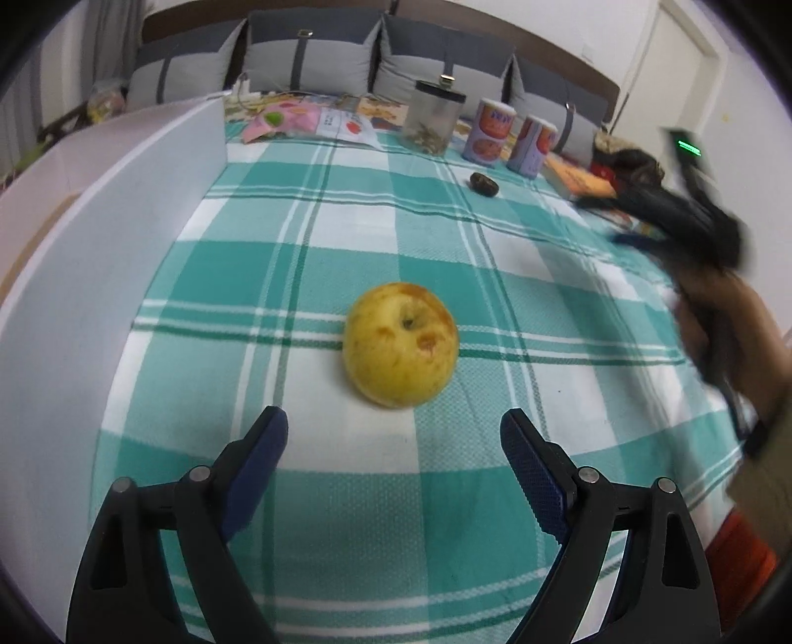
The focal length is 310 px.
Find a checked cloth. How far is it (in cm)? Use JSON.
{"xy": [569, 317], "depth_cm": 26.2}
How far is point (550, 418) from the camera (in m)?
0.190
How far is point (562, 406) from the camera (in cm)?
19.8
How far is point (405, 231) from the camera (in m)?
0.284
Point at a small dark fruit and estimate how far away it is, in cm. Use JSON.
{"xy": [484, 184], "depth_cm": 36.9}
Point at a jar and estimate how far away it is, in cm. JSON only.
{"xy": [433, 117], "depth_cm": 39.7}
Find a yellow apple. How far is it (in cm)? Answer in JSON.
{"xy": [400, 344], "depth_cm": 14.4}
